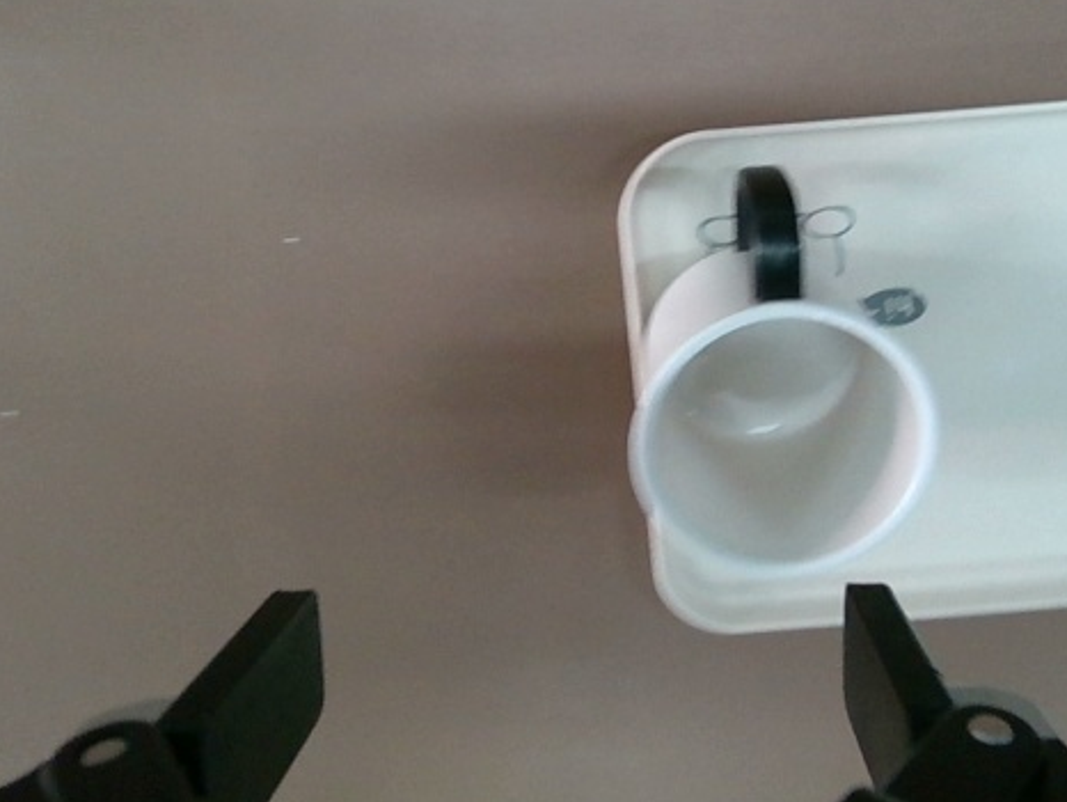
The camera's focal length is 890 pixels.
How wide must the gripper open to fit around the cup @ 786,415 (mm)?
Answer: 88 mm.
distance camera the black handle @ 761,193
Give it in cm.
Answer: 27.9 cm.
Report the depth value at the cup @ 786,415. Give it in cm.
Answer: 36.6 cm.
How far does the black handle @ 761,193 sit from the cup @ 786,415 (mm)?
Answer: 123 mm.
